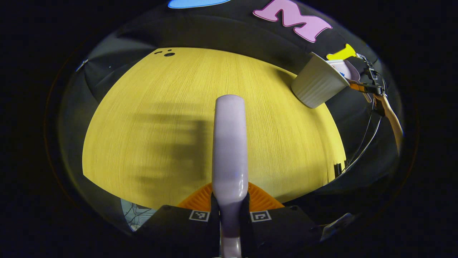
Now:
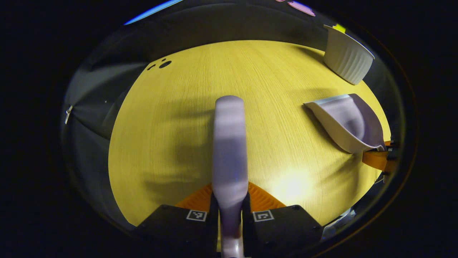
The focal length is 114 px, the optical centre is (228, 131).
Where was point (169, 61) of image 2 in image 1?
[173, 53]
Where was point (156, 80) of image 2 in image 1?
[157, 65]
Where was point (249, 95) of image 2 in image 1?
[213, 92]
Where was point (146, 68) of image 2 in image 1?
[154, 52]
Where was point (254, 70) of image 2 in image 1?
[226, 78]
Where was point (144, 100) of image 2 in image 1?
[143, 76]
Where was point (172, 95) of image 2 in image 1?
[165, 79]
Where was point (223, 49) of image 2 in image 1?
[215, 57]
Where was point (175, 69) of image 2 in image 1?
[174, 61]
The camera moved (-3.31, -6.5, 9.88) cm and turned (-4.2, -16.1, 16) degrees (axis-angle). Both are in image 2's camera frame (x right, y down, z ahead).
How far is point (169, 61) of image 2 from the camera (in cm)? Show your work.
In image 1: (173, 53)
Lens distortion: too large to triangulate
Estimated depth ~ 32.0 cm
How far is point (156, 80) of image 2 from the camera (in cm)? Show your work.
In image 1: (157, 65)
Lens distortion: too large to triangulate
Estimated depth ~ 27.5 cm
